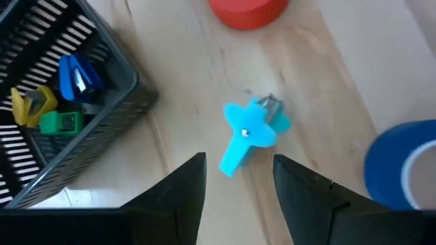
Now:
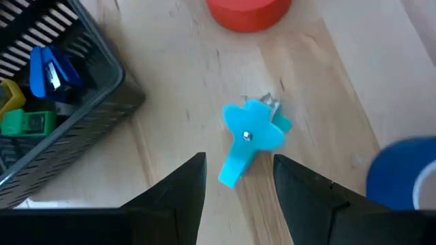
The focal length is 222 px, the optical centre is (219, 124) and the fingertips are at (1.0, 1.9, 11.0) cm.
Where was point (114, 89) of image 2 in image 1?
[131, 90]
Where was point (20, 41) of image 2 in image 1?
[49, 51]
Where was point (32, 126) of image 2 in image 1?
[65, 125]
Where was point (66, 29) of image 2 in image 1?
[87, 37]
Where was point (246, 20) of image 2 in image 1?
[246, 19]
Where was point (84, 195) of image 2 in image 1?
[111, 184]
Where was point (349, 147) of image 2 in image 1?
[348, 134]
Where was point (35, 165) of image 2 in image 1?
[70, 157]
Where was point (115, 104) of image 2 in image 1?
[133, 103]
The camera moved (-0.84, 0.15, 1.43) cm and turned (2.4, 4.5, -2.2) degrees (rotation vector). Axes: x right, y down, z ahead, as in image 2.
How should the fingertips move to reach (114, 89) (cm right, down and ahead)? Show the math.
In image 1: (131, 90)
Lens distortion: small
Without the rotation = (131, 90) rotated by (-2.4, -4.5, 2.2) degrees = (112, 95)
Parallax in y = 95 - 89 = 6 px, too small to triangulate
Depth ≈ 10.7 cm
Right of the camera = (x - centre x) · depth / focal length = (114 - 219) · 10.7 / 222 = -5.1 cm
Down from the camera = (y - centre y) · depth / focal length = (89 - 124) · 10.7 / 222 = -1.7 cm
Offset = (right, down, depth) - fingertips = (-5.1, -1.7, 10.7) - (1.0, 1.9, 11.0) = (-6.1, -3.6, -0.3) cm
Between the fingers? no
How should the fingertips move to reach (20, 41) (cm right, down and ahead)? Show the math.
In image 1: (49, 51)
Lens distortion: small
Without the rotation = (49, 51) rotated by (-2.4, -4.5, 2.2) degrees = (25, 50)
Parallax in y = 50 - 41 = 9 px, too small to triangulate
Depth ≈ 15.8 cm
Right of the camera ≈ -14.4 cm
Down from the camera ≈ -6.1 cm
Offset = (right, down, depth) - fingertips = (-14.4, -6.1, 15.8) - (1.0, 1.9, 11.0) = (-15.4, -8.0, 4.8) cm
Between the fingers? no
